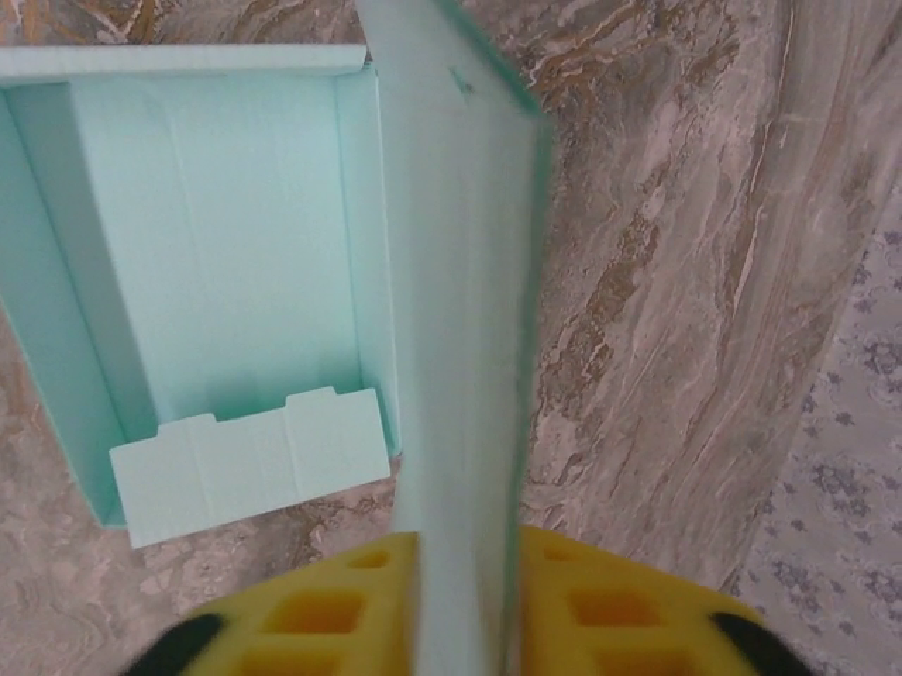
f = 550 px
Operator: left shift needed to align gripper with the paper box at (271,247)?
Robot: Yes.
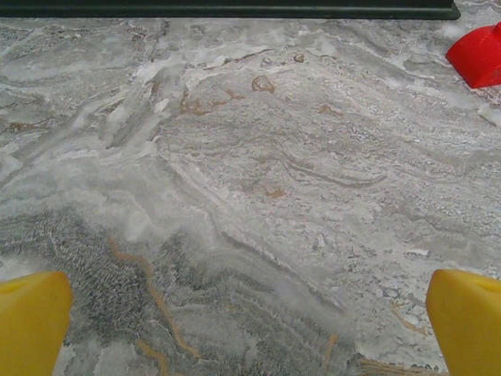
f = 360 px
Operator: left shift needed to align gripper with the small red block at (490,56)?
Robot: No.
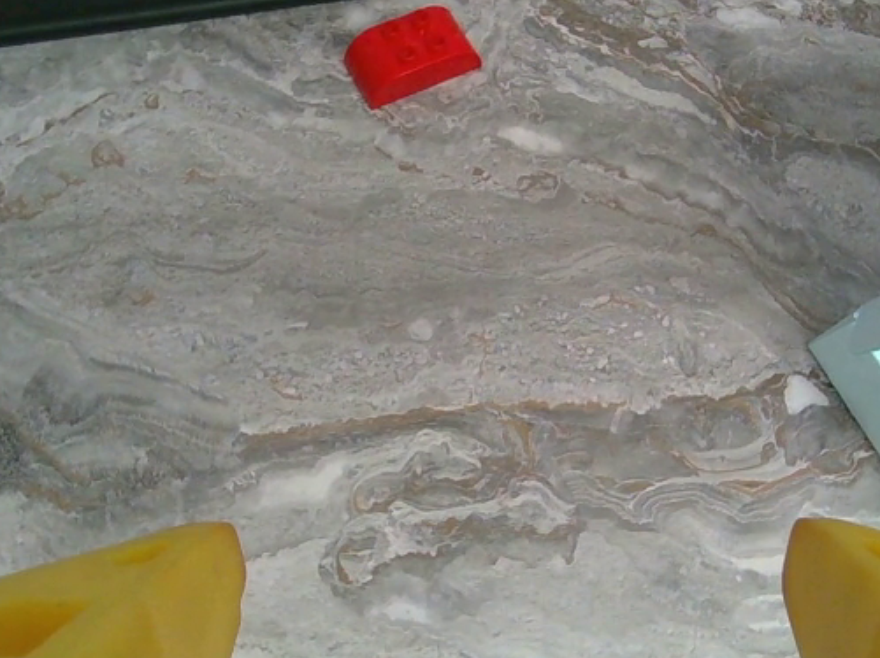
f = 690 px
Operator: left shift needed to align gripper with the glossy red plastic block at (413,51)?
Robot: Yes.
